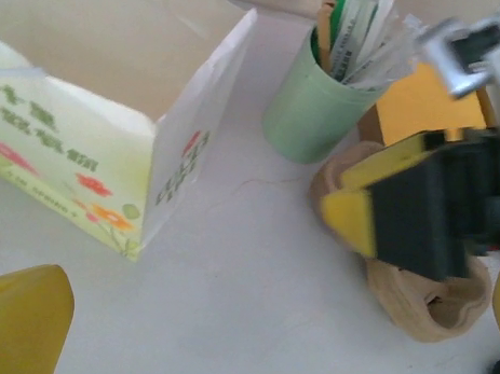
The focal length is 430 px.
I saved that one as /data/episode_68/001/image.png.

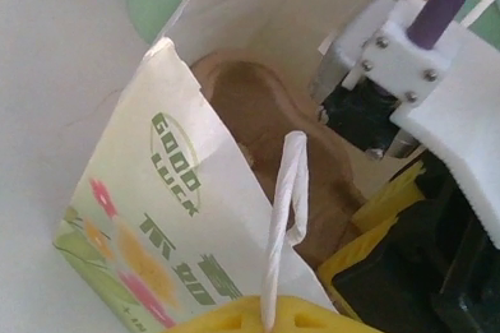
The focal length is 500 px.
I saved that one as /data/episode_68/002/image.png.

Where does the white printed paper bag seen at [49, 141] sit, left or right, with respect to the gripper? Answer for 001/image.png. left
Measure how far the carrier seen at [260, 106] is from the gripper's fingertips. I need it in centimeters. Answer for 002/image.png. 17
